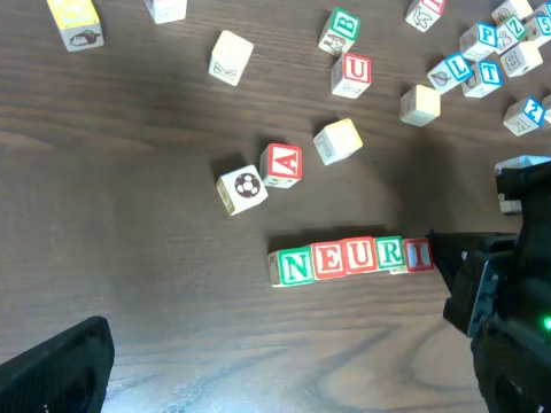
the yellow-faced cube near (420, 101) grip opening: 40 millimetres
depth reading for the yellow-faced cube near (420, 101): 385 millimetres
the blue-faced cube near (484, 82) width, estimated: 37 millimetres
